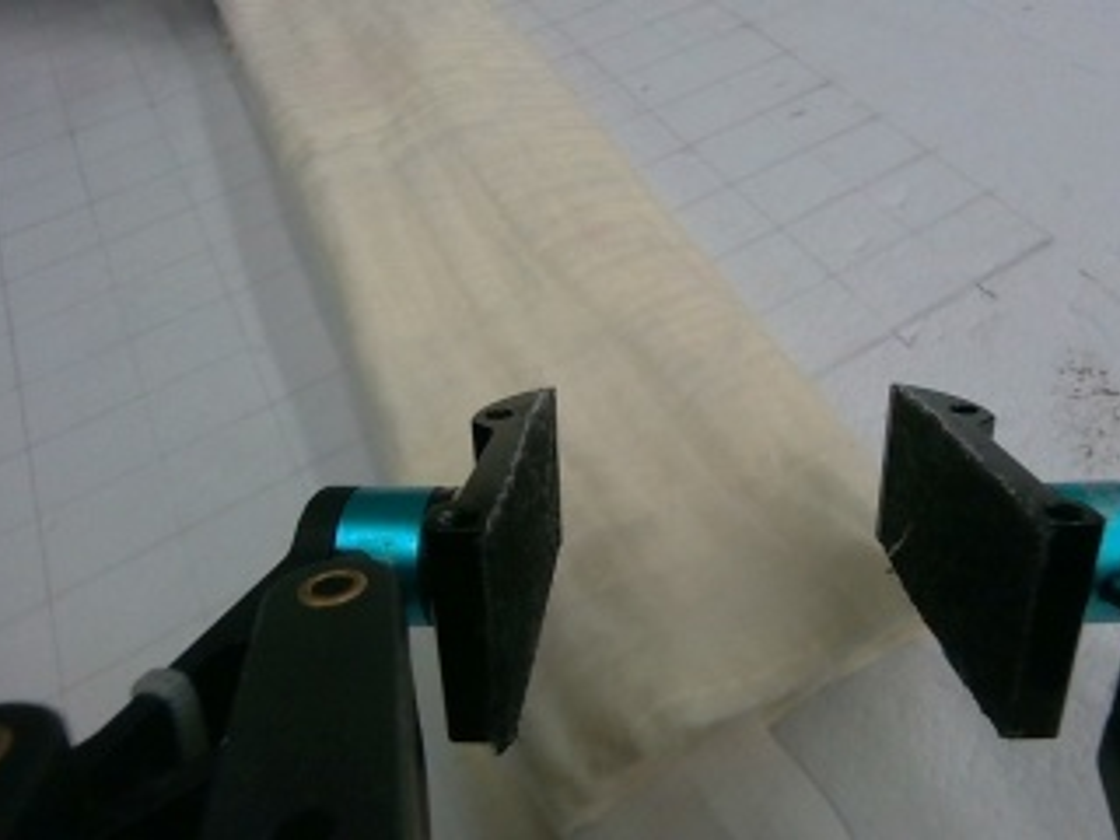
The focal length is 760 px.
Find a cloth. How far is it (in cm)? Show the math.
Pixel: (516, 274)
Edge pixels: (373, 425), (712, 268)
Size in pixels = √((712 − 373)² + (425 − 268)²) = 374 px
Real size ≈ 8.0 cm
Depth = focal length × real size / size in pixels = 760 × 8.0 / 374 = 16.3 cm
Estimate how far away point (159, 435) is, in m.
0.158
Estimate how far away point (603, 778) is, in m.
0.106
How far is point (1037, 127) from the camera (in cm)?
19.5
